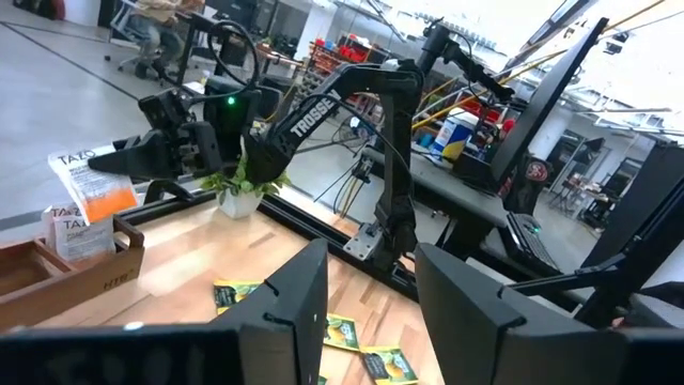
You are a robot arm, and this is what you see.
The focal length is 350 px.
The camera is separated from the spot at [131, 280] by 45 cm.
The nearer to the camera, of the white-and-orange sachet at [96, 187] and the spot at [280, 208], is the white-and-orange sachet at [96, 187].
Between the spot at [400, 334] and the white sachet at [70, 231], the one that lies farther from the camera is the spot at [400, 334].
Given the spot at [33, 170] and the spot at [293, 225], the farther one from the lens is the spot at [33, 170].
